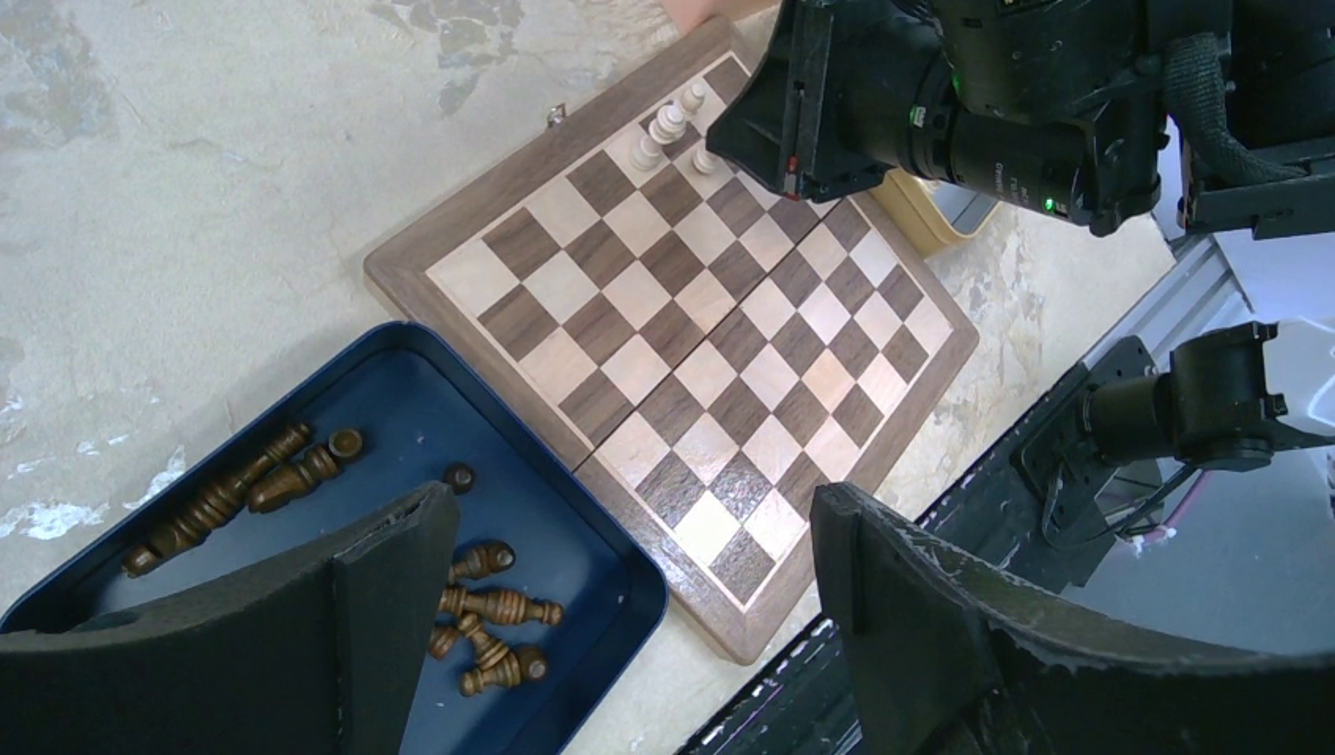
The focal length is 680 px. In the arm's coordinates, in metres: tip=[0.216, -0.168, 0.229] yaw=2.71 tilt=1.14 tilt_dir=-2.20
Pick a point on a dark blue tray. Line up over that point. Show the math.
Dark blue tray: pixel (395, 389)
Going straight down, the gripper lands at: (487, 534)
Gap right in the image ≈ -0.049 m
Gap up in the image ≈ 0.069 m
Image right, in the arm's axes = (cos(yaw), sin(yaw)) = (cos(2.71), sin(2.71)) = (-0.908, 0.418)
Image up, in the arm's axes = (-sin(yaw), cos(yaw)) = (-0.418, -0.908)
Move = gap right * image right + gap up * image up = -0.049 * (-0.908, 0.418) + 0.069 * (-0.418, -0.908) = (0.016, -0.083) m
New position = tip + move = (0.216, -0.168) + (0.016, -0.083) = (0.232, -0.251) m
Length of the move = sqrt(0.016^2 + (-0.083)^2) = 0.085 m
Already lined up (within 0.02 m)? 0.085 >= 0.02, so no
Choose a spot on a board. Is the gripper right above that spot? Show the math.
Board: pixel (702, 323)
Going straight down, the gripper lands at: (487, 534)
Gap right in the image ≈ 0.109 m
Gap up in the image ≈ 0.120 m
Image right, in the arm's axes = (cos(yaw), sin(yaw)) = (cos(2.71), sin(2.71)) = (-0.908, 0.418)
Image up, in the arm's axes = (-sin(yaw), cos(yaw)) = (-0.418, -0.908)
Move = gap right * image right + gap up * image up = 0.109 * (-0.908, 0.418) + 0.120 * (-0.418, -0.908) = (-0.149, -0.063) m
New position = tip + move = (0.216, -0.168) + (-0.149, -0.063) = (0.067, -0.231) m
Length of the move = sqrt((-0.149)^2 + (-0.063)^2) = 0.162 m
Lined up (within 0.02 m)? 0.162 >= 0.02, so no
